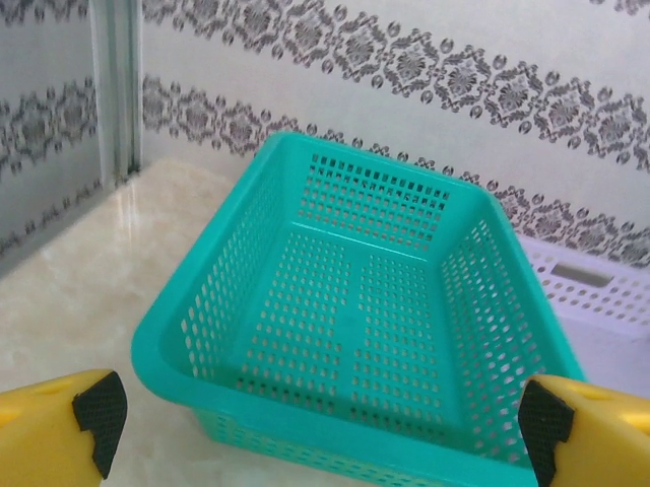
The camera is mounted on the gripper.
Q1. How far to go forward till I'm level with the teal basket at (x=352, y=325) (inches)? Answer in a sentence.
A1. Looking down the gripper's axis, the fingertips are behind the teal basket at (x=352, y=325) by 9.5 inches.

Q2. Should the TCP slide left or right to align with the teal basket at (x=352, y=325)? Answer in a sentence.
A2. In this image, the teal basket at (x=352, y=325) sits on the gripper's right.

